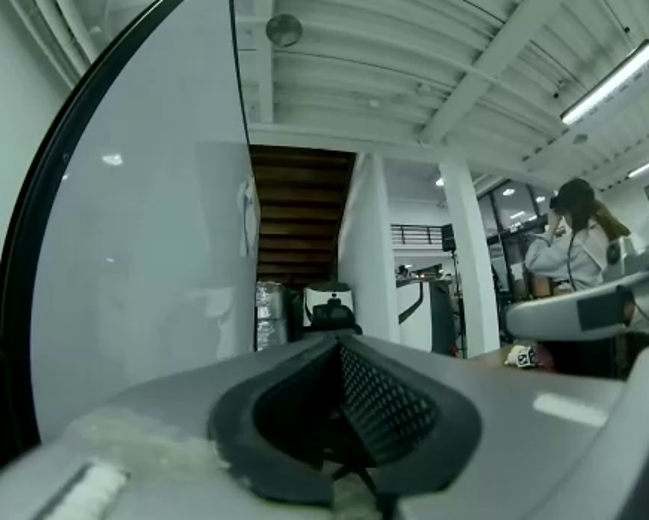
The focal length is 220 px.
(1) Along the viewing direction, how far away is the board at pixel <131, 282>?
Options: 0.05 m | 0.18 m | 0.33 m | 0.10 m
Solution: 0.18 m
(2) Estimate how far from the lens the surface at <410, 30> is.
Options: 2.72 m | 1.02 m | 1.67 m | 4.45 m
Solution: 1.02 m
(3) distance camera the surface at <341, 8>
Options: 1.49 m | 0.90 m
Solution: 0.90 m
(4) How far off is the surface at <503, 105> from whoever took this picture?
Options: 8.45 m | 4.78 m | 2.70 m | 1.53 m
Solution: 1.53 m
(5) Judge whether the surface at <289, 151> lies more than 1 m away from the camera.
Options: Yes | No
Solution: Yes
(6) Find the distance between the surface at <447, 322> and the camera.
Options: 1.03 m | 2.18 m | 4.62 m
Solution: 2.18 m
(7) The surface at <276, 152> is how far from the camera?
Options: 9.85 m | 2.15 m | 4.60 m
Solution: 2.15 m
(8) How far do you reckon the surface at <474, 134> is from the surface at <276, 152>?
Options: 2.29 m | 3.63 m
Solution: 2.29 m
